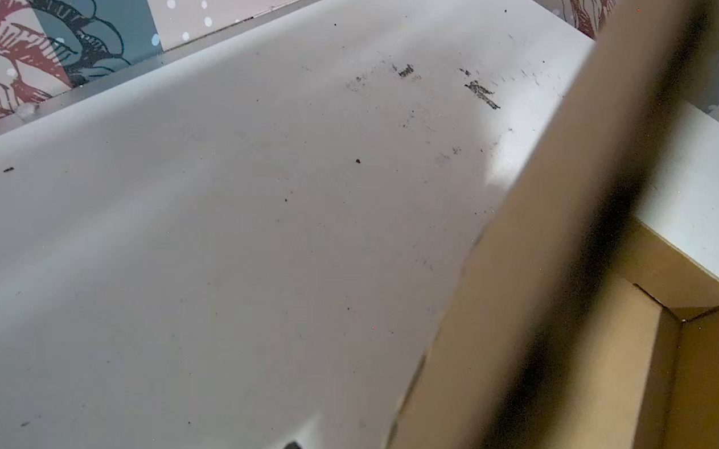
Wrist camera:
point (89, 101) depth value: 32.4 cm
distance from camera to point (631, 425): 26.4 cm
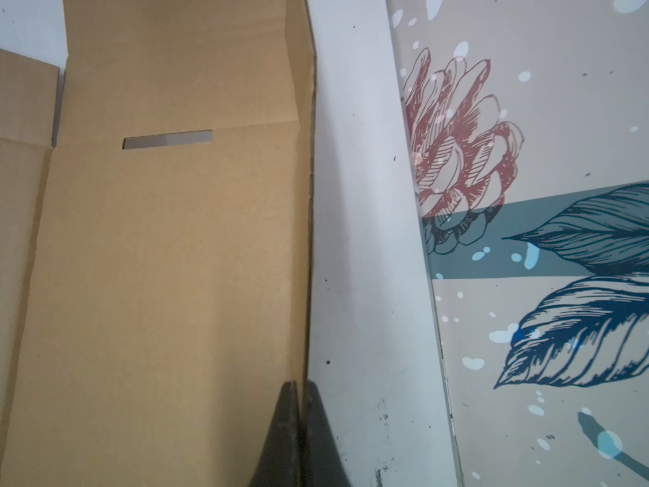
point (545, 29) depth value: 30.6 cm
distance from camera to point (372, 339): 32.3 cm
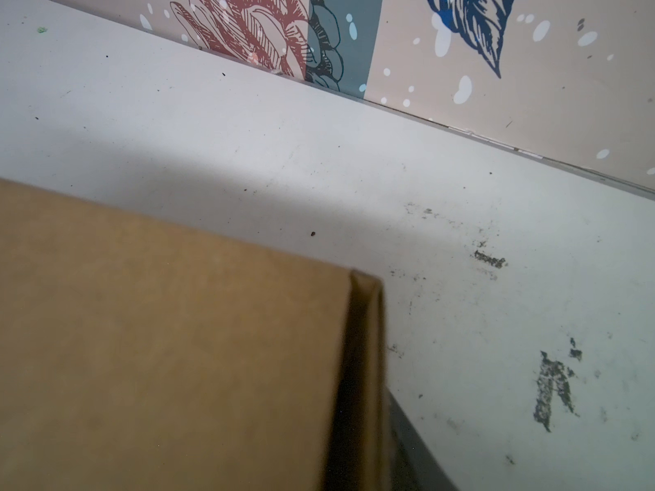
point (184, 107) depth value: 30.7 cm
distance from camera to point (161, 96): 31.4 cm
